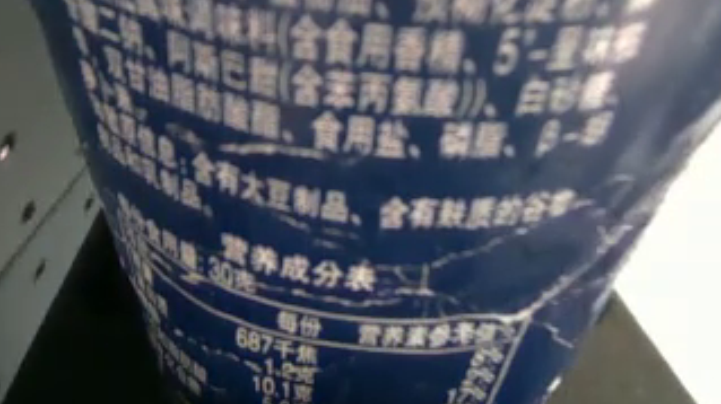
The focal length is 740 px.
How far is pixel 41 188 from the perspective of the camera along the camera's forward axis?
176mm

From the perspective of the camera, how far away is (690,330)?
27.5 centimetres

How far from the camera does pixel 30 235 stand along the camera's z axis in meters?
0.180

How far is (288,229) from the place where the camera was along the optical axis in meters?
0.051

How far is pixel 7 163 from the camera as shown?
15.5 cm

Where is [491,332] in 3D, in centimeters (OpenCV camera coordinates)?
(1.0, 1.0, 6.1)

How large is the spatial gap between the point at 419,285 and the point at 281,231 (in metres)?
0.011

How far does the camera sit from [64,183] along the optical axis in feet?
0.616

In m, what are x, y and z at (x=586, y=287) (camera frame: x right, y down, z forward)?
(0.017, 0.006, 0.061)

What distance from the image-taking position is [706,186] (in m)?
0.327

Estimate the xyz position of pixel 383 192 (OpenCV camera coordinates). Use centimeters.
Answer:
(0.1, -0.1, 4.8)

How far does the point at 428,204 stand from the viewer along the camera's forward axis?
0.160 ft

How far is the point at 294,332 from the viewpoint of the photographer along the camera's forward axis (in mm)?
59
